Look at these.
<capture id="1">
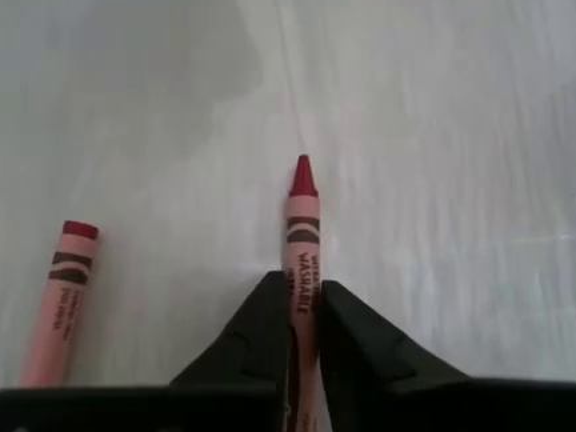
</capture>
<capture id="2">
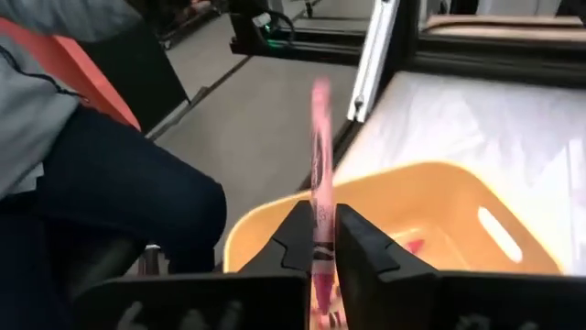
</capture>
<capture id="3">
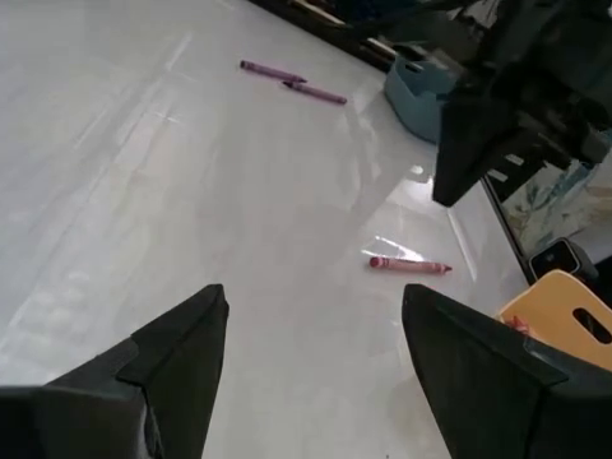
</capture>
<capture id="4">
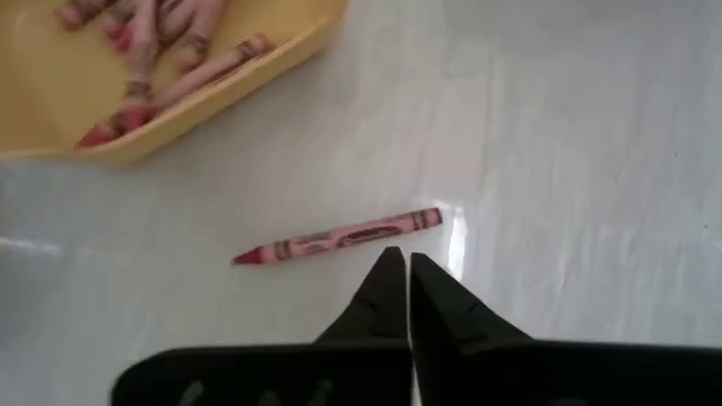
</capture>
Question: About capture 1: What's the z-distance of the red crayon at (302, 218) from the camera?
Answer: 10.5 cm

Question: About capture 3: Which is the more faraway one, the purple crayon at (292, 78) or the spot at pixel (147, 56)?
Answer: the purple crayon at (292, 78)

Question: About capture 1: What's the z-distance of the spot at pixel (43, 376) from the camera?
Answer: 7.6 cm

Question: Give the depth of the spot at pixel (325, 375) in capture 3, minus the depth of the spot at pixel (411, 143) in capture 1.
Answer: 14.4 cm

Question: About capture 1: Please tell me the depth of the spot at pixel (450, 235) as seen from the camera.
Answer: 11.5 cm

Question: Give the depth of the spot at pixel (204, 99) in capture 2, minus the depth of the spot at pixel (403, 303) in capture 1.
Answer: 171.4 cm

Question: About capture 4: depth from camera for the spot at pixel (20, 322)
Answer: 16.3 cm

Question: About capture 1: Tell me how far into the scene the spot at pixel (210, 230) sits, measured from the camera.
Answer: 10.3 cm

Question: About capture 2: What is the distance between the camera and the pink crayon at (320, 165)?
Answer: 10.8 cm

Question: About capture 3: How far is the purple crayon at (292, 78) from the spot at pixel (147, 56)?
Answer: 19.6 cm

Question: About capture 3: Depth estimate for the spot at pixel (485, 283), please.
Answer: 43.0 cm

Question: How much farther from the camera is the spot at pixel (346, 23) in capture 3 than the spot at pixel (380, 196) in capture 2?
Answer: 56.5 cm

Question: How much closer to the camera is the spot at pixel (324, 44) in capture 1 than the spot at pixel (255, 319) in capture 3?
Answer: 14.5 cm

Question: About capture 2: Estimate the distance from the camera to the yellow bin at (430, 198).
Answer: 19.5 cm

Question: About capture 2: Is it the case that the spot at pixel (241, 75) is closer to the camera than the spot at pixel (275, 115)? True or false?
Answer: false

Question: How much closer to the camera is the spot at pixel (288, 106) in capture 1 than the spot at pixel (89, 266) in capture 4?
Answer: 5.5 cm

